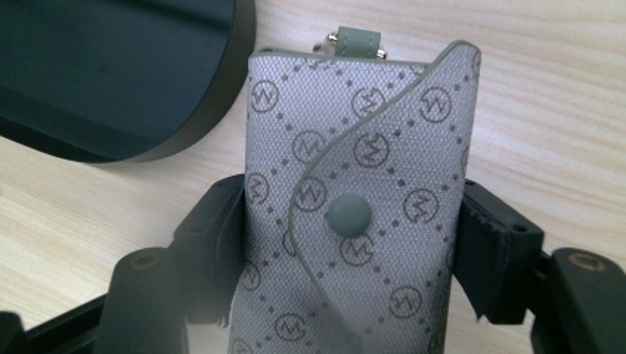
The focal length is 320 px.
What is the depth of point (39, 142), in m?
0.183
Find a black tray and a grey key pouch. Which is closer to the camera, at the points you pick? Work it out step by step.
Black tray: pixel (111, 81), depth ≈ 18.5 cm
Grey key pouch: pixel (358, 214), depth ≈ 6.6 cm
Comparison: 6.6 < 18.5
Closer to the camera: grey key pouch
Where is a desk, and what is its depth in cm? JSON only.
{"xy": [547, 111], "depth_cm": 15.4}
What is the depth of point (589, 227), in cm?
15.3
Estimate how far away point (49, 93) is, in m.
0.192
